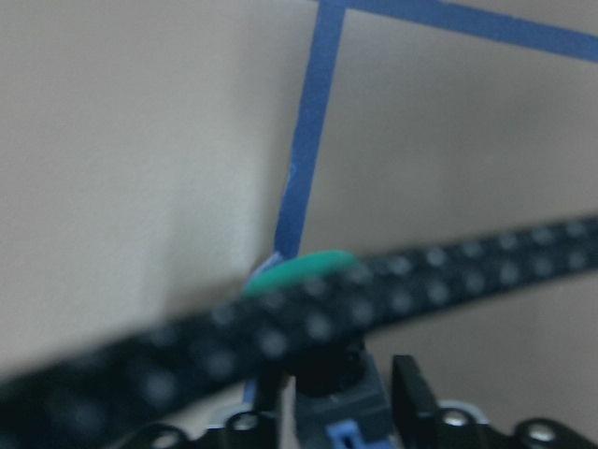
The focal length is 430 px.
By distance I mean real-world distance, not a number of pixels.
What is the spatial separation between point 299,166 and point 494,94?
79 mm

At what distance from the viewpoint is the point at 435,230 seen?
16.6 centimetres

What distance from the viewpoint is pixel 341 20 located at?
0.160 m

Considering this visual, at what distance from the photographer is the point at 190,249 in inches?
6.48

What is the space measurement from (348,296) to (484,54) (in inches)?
4.19

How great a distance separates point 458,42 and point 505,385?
0.438ft

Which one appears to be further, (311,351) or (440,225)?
(440,225)

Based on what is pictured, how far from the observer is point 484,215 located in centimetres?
16.6

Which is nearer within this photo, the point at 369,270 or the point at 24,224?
the point at 369,270

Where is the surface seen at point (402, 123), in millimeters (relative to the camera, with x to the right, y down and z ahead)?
(38, -39, 164)

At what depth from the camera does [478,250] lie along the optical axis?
0.505 feet

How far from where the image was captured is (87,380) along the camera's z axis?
108 mm

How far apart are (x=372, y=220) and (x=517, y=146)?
0.062m

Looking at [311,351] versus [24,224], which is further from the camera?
[24,224]

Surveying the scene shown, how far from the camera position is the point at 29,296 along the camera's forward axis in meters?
0.164

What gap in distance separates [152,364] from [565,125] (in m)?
0.167

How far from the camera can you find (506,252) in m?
0.157

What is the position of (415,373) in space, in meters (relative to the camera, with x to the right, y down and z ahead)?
(0.034, 0.044, 0.130)

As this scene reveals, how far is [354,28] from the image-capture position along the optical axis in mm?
161

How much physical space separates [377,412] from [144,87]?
0.136 metres

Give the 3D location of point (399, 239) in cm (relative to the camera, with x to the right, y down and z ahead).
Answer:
(3.8, 0.5, 16.6)
